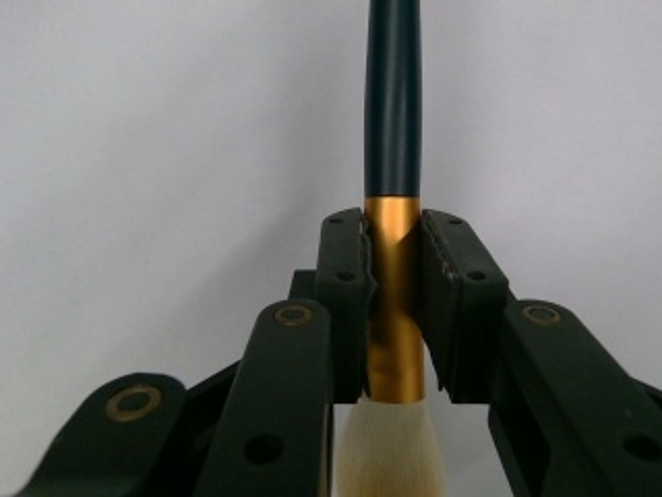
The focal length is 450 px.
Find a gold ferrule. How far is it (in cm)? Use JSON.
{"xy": [389, 212], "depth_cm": 8.8}
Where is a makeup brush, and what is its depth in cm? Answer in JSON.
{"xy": [387, 450], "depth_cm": 8.7}
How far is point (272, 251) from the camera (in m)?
0.144
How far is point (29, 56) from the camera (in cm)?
14.3
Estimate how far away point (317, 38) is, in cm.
14.2
